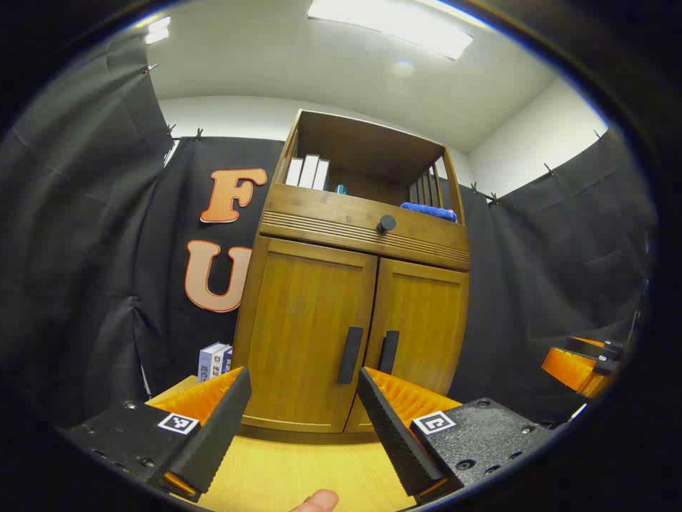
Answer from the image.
> How much farther off is the spot at pixel (x=138, y=165) than the spot at pixel (x=391, y=316) (cm)?
13.2
> Checking: how far is the spot at pixel (x=452, y=337) from my camera right now (cm)?
49.7
> Does the gap between the lens and the spot at pixel (x=466, y=274) exceed 38 cm?
yes
> Find the distance between the spot at pixel (x=246, y=350) and the camera. [cm]
39.8
> Can you tell how far the spot at pixel (x=243, y=147) is from the camera (cm)?
95.7
> Checking: how far is the spot at pixel (x=364, y=275) from my camera right now (cm)?
49.2
